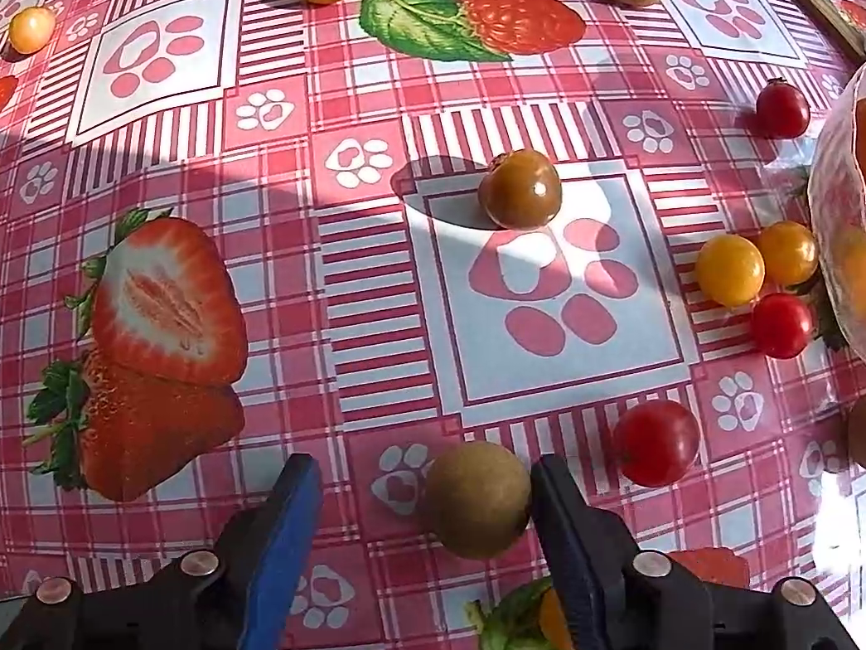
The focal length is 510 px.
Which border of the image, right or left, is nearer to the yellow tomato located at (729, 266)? Right.
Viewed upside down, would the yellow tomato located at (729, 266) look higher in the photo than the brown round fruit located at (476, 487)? No.
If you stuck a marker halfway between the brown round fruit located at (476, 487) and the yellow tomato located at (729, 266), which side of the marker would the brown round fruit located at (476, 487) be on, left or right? Left.
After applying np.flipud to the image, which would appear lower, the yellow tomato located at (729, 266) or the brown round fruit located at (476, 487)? The yellow tomato.
